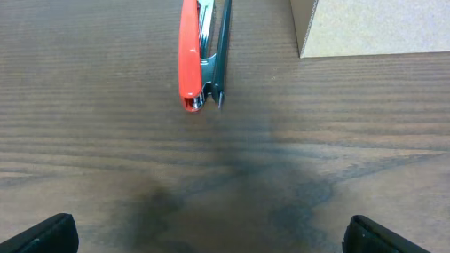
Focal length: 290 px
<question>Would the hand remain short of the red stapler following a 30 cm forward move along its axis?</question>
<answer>Nope.</answer>
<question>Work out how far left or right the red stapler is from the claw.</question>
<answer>Left: 0.4 cm.</answer>
